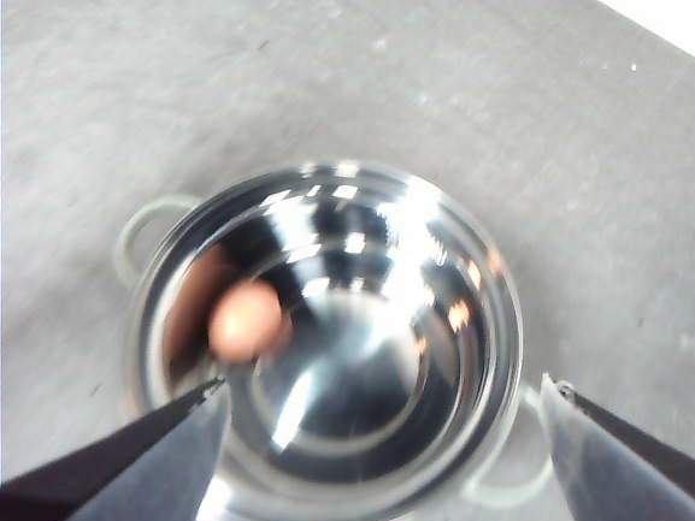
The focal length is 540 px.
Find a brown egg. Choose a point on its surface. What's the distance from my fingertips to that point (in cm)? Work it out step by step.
Where the fingertips would meet: pixel (394, 391), depth ≈ 13.4 cm
Brown egg: pixel (245, 324), depth ≈ 36.9 cm
Ahead = object depth - fingertip depth = 36.9 - 13.4 = 23.5 cm
Right of the fingertips ≈ -10.2 cm
Down from the fingertips ≈ -0.1 cm
Distance = √(ahead² + right² + down²) = √(23.5² + (-10.2)² + (-0.1)²) = 25.6 cm
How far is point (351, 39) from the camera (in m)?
0.556
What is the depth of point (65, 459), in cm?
8.7
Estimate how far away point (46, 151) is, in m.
0.509
